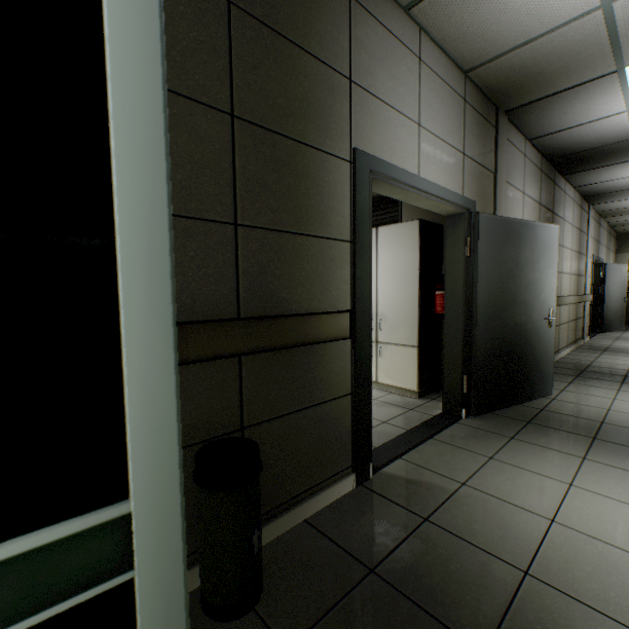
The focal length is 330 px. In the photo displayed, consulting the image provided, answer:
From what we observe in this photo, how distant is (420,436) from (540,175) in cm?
445

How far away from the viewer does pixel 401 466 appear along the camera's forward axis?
244 cm

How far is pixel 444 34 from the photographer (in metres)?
2.56

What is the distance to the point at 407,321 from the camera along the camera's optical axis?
3.95 metres

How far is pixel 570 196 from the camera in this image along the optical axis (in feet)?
20.9

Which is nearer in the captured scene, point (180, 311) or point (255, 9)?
point (180, 311)

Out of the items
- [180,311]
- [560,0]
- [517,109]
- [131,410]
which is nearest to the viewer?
[131,410]

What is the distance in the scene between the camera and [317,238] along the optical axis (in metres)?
1.89

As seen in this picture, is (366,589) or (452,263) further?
(452,263)

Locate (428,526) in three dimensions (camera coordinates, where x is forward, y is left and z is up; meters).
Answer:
(1.81, -0.63, -1.18)

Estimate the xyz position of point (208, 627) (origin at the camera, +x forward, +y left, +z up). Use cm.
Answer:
(128, 42, -122)

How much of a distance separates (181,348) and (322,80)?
166 cm

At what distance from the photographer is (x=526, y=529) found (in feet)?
5.80

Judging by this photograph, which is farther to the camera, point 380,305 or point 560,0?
point 380,305

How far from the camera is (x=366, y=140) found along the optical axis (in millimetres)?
2150

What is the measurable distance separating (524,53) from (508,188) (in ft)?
4.92

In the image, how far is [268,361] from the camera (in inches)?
66.8

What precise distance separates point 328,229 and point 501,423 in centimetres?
265

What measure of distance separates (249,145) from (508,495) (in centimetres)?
254

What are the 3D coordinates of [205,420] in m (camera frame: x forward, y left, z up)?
(1.48, 0.49, -0.48)

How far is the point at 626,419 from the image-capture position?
10.6 feet

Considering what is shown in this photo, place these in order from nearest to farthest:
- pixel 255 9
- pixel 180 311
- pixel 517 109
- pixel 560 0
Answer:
pixel 180 311
pixel 255 9
pixel 560 0
pixel 517 109

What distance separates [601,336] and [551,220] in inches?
227
